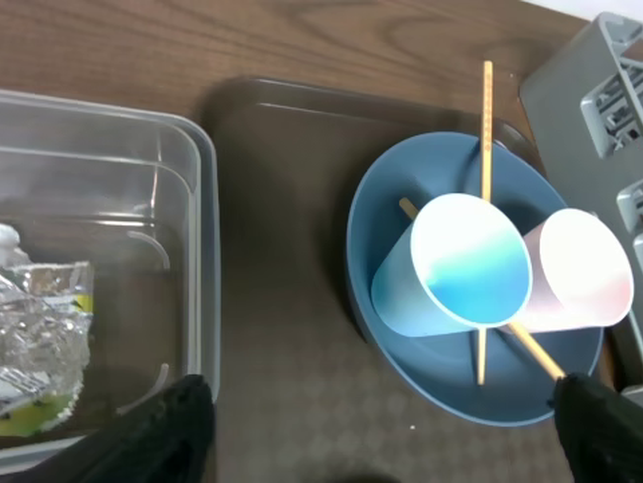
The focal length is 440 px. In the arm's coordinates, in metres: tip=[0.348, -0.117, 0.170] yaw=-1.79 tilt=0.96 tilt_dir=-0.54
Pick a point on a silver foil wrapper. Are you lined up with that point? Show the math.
Silver foil wrapper: pixel (19, 314)
Going straight down, the gripper lands at: (245, 423)
Error right in the image ≈ -0.108 m
Error up in the image ≈ 0.039 m
Image right, in the arm's axes = (cos(yaw), sin(yaw)) = (cos(-1.79), sin(-1.79)) = (-0.217, -0.976)
Image up, in the arm's axes = (-sin(yaw), cos(yaw)) = (0.976, -0.217)
Move = error right * image right + error up * image up = -0.108 * (-0.217, -0.976) + 0.039 * (0.976, -0.217) = (0.061, 0.097) m
Target = tip + move = (0.348, -0.117) + (0.061, 0.097) = (0.409, -0.020) m
Distance to move = sqrt(0.061^2 + 0.097^2) = 0.115 m
Lined up (within 0.02 m)? 0.115 >= 0.02, so no
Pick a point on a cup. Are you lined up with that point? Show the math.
Cup: pixel (450, 282)
Going straight down, the gripper lands at: (245, 423)
Error right in the image ≈ 0.121 m
Error up in the image ≈ 0.092 m
Image right, in the arm's axes = (cos(yaw), sin(yaw)) = (cos(-1.79), sin(-1.79)) = (-0.217, -0.976)
Image up, in the arm's axes = (-sin(yaw), cos(yaw)) = (0.976, -0.217)
Move = error right * image right + error up * image up = 0.121 * (-0.217, -0.976) + 0.092 * (0.976, -0.217) = (0.064, -0.138) m
Target = tip + move = (0.348, -0.117) + (0.064, -0.138) = (0.412, -0.255) m
Distance to move = sqrt(0.064^2 + (-0.138)^2) = 0.152 m
Lined up (within 0.02 m)? 0.152 >= 0.02, so no
